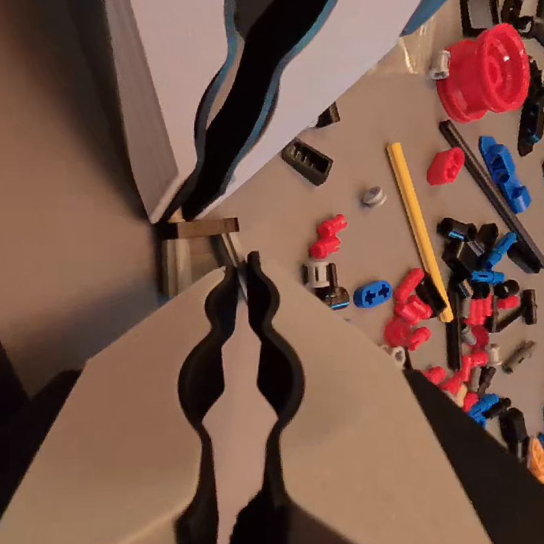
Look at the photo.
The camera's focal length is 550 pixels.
depth difference (point (309, 195) farther than point (265, 82)): 6.2 cm
distance from point (363, 172) to point (265, 82): 8.5 cm
measured distance point (414, 437) to point (1, 403): 8.1 cm
additional distance point (1, 403) beyond point (414, 437): 2.6 cm
estimated depth of point (363, 172): 19.3 cm
point (18, 194) vs point (353, 213) nearer: point (18, 194)
